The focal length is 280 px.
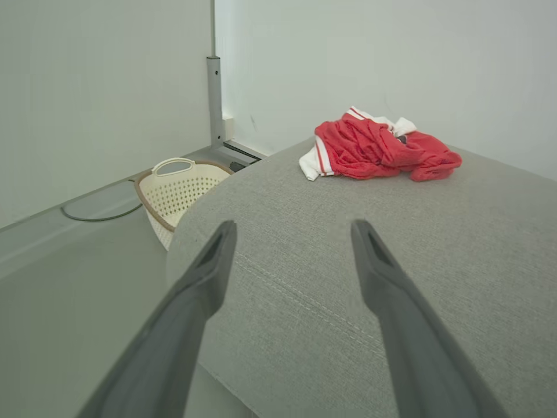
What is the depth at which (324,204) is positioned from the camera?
1.096 feet

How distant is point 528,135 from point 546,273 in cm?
49.9

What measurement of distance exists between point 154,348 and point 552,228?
1.359ft

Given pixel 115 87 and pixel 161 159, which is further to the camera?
pixel 161 159

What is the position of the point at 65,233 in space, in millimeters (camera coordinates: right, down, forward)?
(-558, 66, 758)

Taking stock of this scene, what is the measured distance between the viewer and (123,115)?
30.01 inches

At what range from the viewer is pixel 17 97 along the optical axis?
0.571m

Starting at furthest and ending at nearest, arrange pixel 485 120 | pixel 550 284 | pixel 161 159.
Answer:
pixel 161 159
pixel 485 120
pixel 550 284

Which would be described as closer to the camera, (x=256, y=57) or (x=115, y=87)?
(x=115, y=87)

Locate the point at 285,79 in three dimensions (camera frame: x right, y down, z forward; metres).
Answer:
(0.028, -0.411, 0.910)

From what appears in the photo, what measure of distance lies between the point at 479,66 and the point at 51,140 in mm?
960

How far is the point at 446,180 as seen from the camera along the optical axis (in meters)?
0.375

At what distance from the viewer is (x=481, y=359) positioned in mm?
202

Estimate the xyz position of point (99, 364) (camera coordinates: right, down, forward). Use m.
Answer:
(-0.306, 0.266, 0.477)

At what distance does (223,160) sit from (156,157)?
0.857ft

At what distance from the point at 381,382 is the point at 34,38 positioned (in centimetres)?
80.7

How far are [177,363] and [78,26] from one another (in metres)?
0.798

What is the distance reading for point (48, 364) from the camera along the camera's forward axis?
0.471 metres

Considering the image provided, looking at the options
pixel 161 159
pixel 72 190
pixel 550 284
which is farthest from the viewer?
pixel 161 159

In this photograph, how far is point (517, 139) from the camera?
0.601 meters

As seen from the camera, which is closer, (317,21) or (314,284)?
(314,284)

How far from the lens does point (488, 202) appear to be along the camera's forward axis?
33.5 cm

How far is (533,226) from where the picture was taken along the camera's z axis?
0.300 meters
